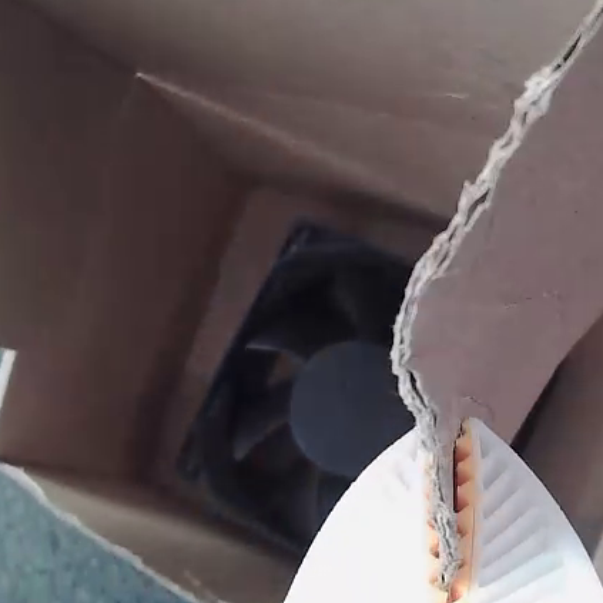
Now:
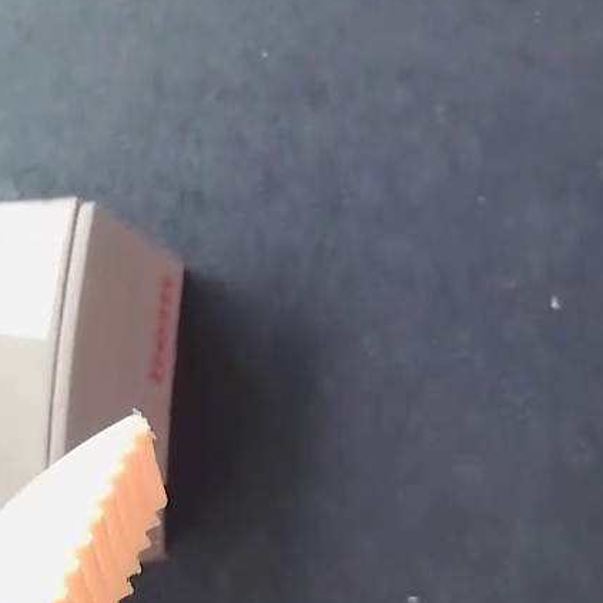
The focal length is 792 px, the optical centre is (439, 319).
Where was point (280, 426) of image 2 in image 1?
out of view
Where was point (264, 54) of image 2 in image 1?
out of view
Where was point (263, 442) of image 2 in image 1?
out of view
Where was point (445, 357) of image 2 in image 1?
out of view
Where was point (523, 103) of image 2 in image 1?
out of view
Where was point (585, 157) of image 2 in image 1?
out of view
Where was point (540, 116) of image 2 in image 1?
out of view
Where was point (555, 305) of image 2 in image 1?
out of view
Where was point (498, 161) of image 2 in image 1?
out of view
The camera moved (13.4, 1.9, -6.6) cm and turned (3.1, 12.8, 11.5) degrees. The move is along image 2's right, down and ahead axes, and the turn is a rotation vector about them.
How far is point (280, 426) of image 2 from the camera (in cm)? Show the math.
In image 1: out of view, so can't triangulate
Depth ≈ 30.8 cm
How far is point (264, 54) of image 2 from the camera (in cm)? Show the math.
In image 1: out of view, so can't triangulate
Depth ≈ 34.3 cm
